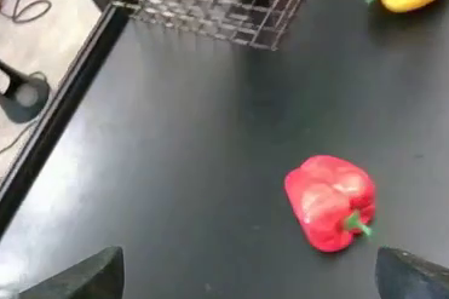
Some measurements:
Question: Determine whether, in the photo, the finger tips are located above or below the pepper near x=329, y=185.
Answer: Below.

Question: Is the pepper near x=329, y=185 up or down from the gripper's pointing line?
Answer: Down.

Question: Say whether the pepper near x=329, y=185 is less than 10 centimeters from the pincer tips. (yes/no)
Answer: No.

